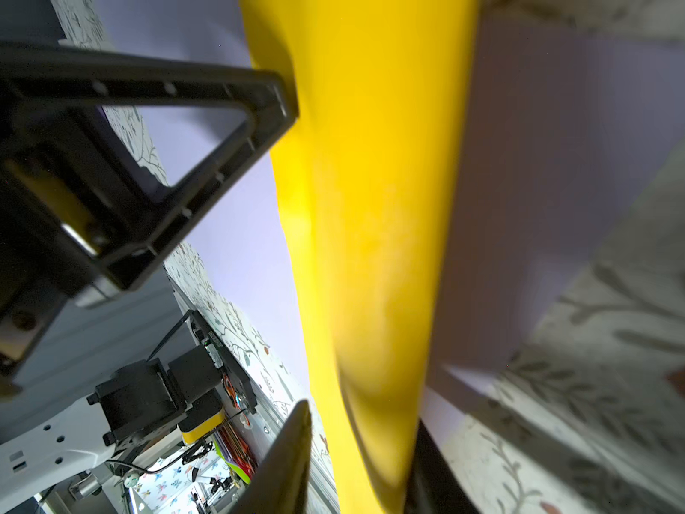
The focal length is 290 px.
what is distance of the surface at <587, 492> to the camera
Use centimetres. Approx. 7.0 cm
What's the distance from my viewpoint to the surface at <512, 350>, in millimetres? Approx. 71 mm
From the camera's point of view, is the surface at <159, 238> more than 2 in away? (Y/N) Y
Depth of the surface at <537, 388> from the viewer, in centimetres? Approx. 7.0 cm
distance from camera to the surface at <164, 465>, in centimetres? Approx. 45.8 cm
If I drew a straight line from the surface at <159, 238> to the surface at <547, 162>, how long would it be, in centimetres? Approx. 9.7 cm
